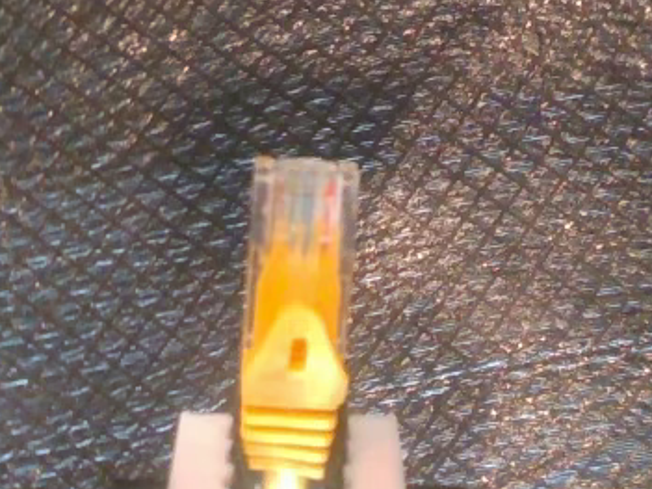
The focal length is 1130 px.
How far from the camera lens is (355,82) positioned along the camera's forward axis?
1.150 feet

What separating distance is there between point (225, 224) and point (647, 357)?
0.13m

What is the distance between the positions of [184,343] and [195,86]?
3.15 inches

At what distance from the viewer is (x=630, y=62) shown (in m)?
0.35

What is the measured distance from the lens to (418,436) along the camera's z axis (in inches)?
13.54

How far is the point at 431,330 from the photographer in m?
0.35

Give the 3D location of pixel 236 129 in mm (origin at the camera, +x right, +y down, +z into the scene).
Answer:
(-28, -36, 352)

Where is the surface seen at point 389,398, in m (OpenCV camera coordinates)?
(0.019, 0.047, 0.346)

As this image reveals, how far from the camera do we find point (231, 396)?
1.134 ft

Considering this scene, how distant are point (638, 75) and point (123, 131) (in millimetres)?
160

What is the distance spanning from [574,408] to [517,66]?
0.10m

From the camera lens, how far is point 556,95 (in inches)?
13.70

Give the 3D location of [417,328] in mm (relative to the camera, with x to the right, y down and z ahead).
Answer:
(28, 25, 347)

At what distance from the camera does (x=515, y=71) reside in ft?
1.14

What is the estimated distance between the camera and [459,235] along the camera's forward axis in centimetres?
34.8

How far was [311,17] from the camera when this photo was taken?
351 millimetres

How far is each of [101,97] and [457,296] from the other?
12.7cm
